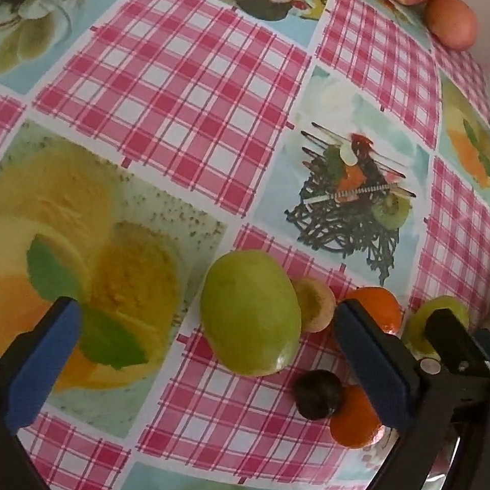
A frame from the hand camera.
### Would a ruler show the green fruit at (249, 308) as wider than 2 centimetres?
yes

